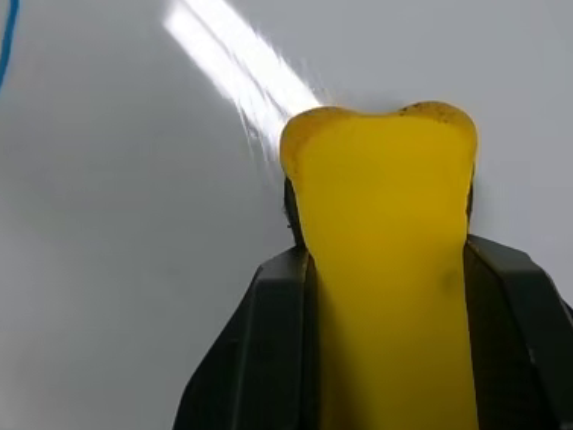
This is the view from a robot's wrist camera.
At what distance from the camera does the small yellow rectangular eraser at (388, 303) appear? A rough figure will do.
In camera coordinates, the small yellow rectangular eraser at (388, 303) has a depth of 0.09 m.
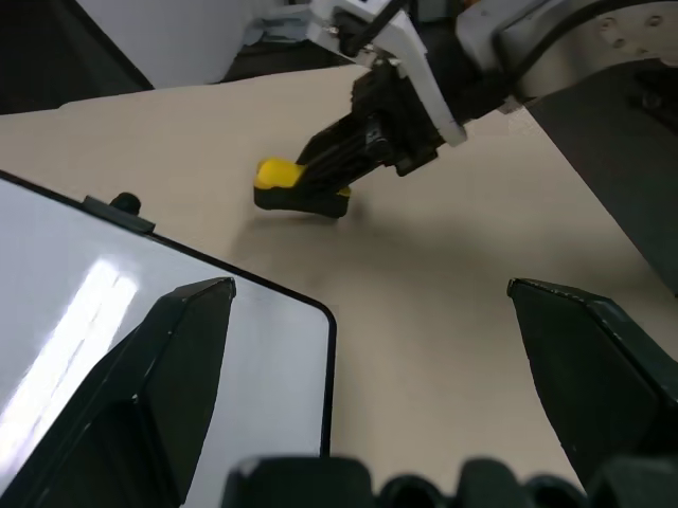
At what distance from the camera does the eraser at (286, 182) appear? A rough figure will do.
In camera coordinates, the eraser at (286, 182) has a depth of 0.30 m.
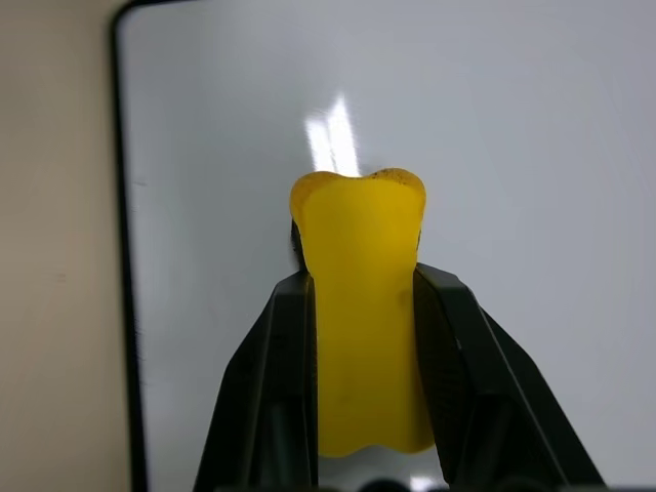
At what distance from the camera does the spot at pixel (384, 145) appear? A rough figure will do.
In camera coordinates, the spot at pixel (384, 145) has a depth of 0.14 m.
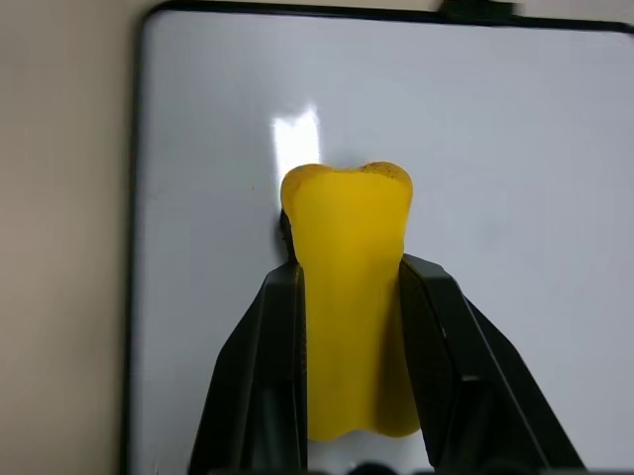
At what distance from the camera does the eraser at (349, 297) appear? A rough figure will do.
In camera coordinates, the eraser at (349, 297) has a depth of 0.09 m.
